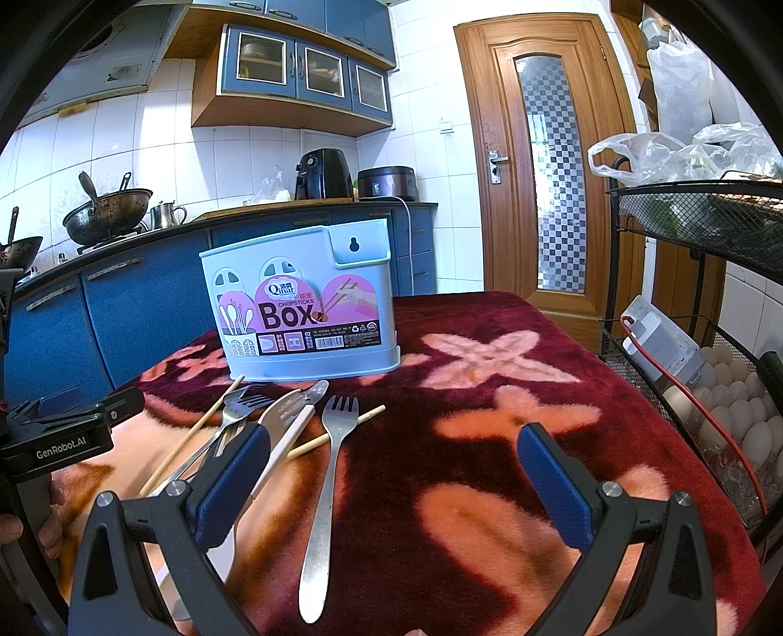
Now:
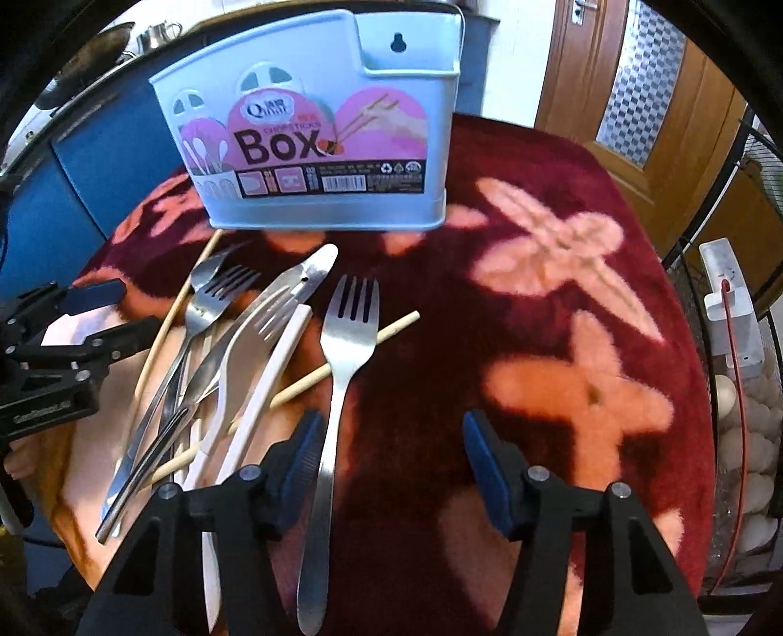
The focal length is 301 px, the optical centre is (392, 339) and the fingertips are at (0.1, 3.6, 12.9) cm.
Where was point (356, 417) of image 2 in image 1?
[348, 459]
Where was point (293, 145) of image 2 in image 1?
[296, 315]
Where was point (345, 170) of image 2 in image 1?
[330, 332]
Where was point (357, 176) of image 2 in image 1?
[337, 336]
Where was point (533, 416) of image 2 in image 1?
[474, 438]
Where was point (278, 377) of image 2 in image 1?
[291, 442]
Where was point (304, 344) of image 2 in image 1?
[310, 429]
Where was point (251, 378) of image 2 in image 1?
[272, 445]
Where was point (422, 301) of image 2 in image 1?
[387, 401]
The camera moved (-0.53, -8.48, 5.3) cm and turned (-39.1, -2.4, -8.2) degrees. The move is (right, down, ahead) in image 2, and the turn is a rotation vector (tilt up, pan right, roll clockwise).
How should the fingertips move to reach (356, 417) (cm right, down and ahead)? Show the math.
Same point in image 1: (348, 459)
Lens distortion: small
Corrected for the turn = (348, 459) rotated by (39.1, 2.4, 8.2) degrees = (361, 239)
Parallax in y = 239 − 417 = -178 px
Pixels from centre = 239 − 339 = -100 px
Depth = (focal length × move down − pixels from centre × move ahead) / parallax = (301 × (-8.48) − (-100) × 5.3) / (-178) = (-2552.48 − (-530)) / (-178) = -2022.48 / (-178) = 11.4 cm
Right of the camera = (x − centre x) × depth / focal length = (356 − 392) × 11.4 / 301 = -1.4 cm
Down from the camera = (y − centre y) × depth / focal length = (417 − 339) × 11.4 / 301 = 3.0 cm
From the fingertips = (right, down, depth) − fingertips = (-1.4, 3.0, 11.4) − (0.1, 3.6, 12.9) = (-1.5, -0.6, -1.5) cm
If I closed now, would that point be between the fingertips? maybe
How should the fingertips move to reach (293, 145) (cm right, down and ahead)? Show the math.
Same point in image 1: (296, 315)
Lens distortion: too large to triangulate
Estimated depth ≈ 13.7 cm
Right of the camera ≈ -5.5 cm
Down from the camera ≈ -11.0 cm
From the fingertips = (right, down, depth) − fingertips = (-5.5, -11.0, 13.7) − (0.1, 3.6, 12.9) = (-5.6, -14.6, 0.8) cm
If I closed now, would that point be between the fingertips? no
